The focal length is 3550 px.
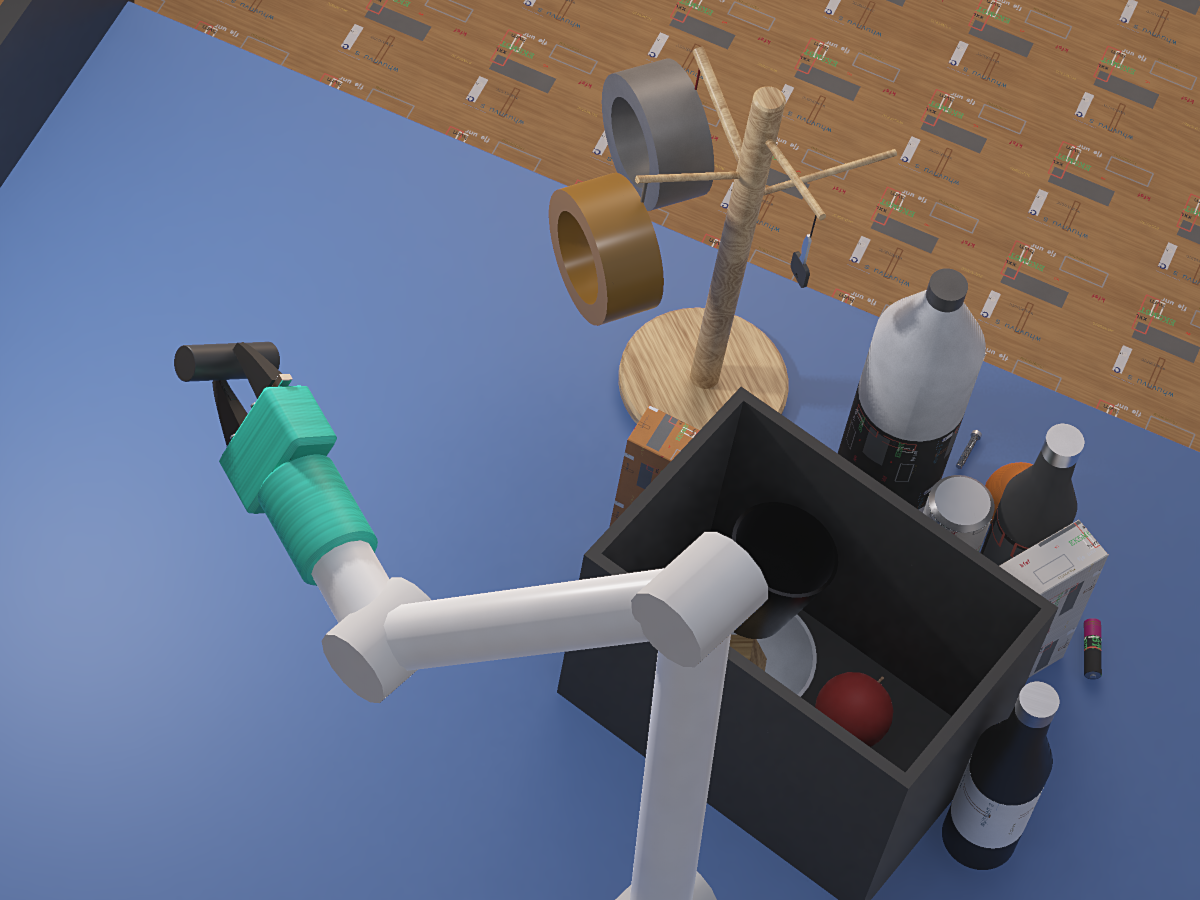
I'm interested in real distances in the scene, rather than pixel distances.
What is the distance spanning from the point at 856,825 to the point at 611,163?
1.565m

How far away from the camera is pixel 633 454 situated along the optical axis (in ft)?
9.075

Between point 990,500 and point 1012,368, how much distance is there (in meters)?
1.199

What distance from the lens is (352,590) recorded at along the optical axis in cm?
243.6

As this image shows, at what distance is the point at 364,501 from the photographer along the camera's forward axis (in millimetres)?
2916

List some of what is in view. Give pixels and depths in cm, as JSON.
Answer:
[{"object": "cup", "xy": [784, 562], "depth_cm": 280.8}]

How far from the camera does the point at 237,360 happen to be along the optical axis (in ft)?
8.361

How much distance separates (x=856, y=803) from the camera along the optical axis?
104.09 inches

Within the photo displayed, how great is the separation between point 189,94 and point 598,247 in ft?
1.873

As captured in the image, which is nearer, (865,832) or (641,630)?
(641,630)

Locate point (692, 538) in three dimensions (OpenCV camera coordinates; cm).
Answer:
(7.5, 7.2, 287.3)

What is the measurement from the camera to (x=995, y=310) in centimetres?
404.2

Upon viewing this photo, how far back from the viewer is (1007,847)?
9.084 ft

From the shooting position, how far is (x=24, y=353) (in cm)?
295.8

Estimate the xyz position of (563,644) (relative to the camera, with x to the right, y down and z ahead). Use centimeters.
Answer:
(-2.4, 12.7, 232.1)

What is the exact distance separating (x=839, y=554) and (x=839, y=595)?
0.055m

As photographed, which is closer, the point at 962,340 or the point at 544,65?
the point at 962,340

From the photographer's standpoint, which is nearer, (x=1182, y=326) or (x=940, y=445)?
(x=940, y=445)
